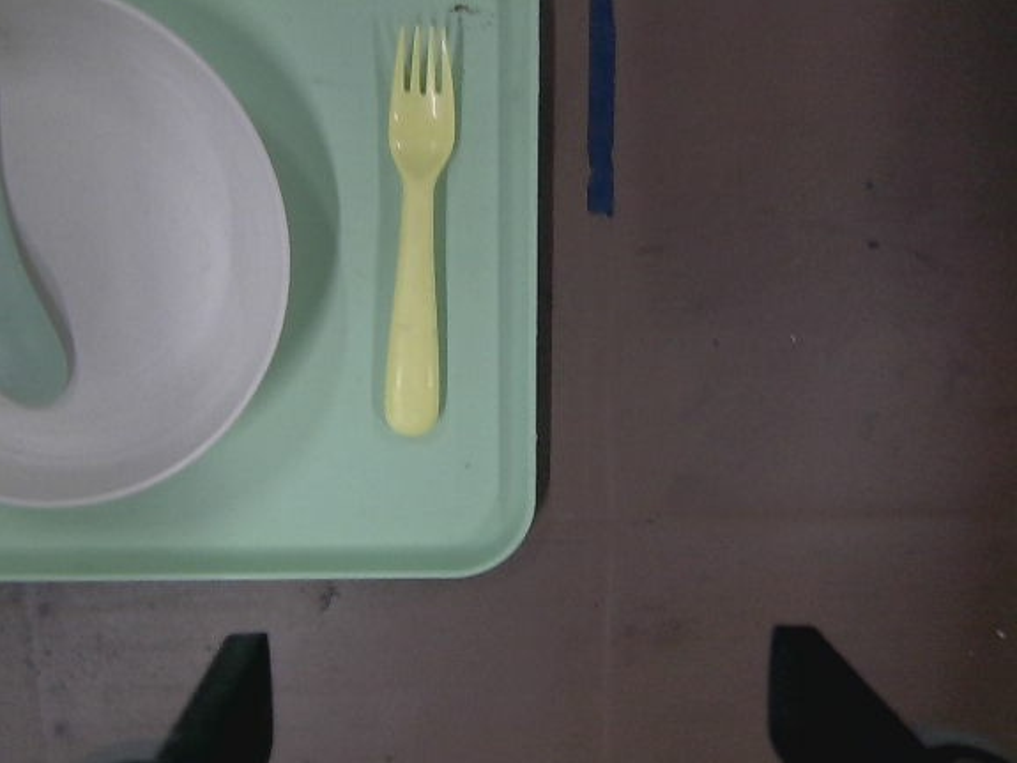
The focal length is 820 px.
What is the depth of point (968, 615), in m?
0.356
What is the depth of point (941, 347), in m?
0.334
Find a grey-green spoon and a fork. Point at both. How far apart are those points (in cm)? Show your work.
Grey-green spoon: pixel (13, 335), depth ≈ 32.7 cm
Fork: pixel (421, 108), depth ≈ 31.4 cm
Offset in the image plane ≈ 18.6 cm
Depth offset = 32.7 − 31.4 = 1.3 cm
Straight-line distance = √(offset in the image plane² + depth offset²) = √(18.6² + 1.3²) = 18.6 cm
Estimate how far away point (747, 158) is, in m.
0.322
